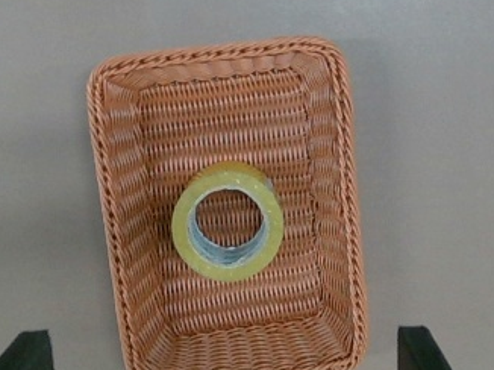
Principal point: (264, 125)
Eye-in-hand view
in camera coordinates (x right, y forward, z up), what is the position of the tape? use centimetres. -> (-2.5, 57.7, -13.5)
